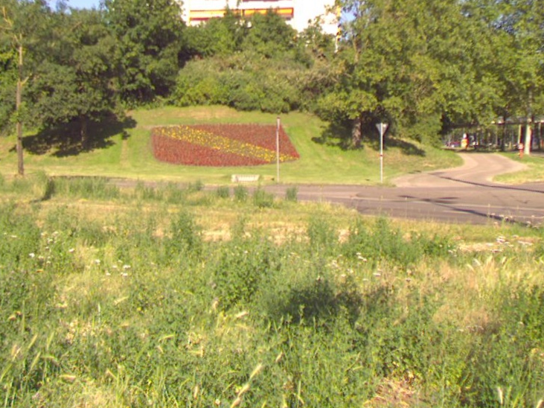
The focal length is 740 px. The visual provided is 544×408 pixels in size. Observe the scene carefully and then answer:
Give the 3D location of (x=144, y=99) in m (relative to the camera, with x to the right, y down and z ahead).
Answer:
(-9.37, -7.44, 53.37)

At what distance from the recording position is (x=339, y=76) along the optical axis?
154ft

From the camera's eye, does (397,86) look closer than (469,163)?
Yes

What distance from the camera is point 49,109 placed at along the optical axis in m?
41.4

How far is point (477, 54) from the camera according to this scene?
237 ft

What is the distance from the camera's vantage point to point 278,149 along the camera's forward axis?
46905 mm

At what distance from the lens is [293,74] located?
5473 cm

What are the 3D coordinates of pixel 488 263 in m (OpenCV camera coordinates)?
(2.38, 0.62, 8.66)

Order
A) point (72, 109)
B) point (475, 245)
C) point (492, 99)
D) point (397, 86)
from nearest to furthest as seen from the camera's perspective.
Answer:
point (475, 245) < point (72, 109) < point (397, 86) < point (492, 99)

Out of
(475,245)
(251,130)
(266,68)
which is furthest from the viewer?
(266,68)

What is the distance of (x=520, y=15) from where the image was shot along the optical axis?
74372 mm

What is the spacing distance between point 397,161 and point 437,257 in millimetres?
39594

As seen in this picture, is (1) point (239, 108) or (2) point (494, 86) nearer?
(1) point (239, 108)

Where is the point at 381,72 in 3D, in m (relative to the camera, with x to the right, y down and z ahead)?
(6.52, -7.71, 45.10)

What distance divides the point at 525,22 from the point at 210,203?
62485mm

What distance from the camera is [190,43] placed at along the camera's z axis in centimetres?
5583

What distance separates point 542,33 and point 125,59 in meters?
41.1

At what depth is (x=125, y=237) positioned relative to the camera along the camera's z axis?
34.5 feet

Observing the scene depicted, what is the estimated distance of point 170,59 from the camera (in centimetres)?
5268

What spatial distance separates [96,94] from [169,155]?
5.95 metres

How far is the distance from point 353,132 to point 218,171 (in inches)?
450

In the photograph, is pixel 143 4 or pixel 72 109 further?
pixel 143 4

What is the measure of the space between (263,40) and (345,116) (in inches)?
507
